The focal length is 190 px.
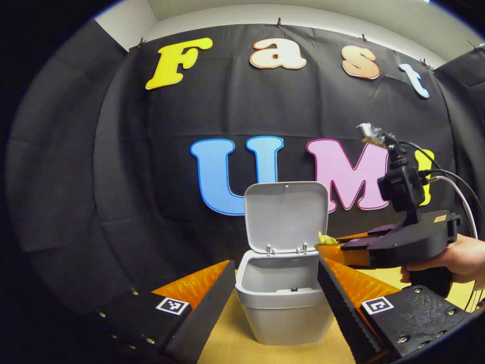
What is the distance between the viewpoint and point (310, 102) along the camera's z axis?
0.59 meters

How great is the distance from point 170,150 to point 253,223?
0.47m

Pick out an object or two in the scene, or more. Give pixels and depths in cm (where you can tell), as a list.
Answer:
- light wooden table [259, 360]
- grey desktop bin [284, 307]: 24.5 cm
- yellow crumpled paper [325, 238]

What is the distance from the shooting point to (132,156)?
69.3 centimetres

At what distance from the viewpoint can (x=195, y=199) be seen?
0.69m

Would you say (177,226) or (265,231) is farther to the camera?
(177,226)

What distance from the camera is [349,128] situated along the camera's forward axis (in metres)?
0.57

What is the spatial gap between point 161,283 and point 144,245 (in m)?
0.26

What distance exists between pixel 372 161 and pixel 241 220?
1.872 ft

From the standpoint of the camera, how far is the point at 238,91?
627 millimetres

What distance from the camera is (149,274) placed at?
2.408 ft

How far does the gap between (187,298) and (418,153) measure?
929 millimetres

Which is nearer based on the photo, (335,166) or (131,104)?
(335,166)

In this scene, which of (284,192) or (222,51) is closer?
(284,192)

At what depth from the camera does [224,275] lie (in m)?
0.13

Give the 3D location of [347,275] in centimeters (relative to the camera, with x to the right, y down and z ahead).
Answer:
(7.1, 7.8, 9.7)

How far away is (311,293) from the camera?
23.2 centimetres

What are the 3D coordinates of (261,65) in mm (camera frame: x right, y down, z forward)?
(54, -551, 608)
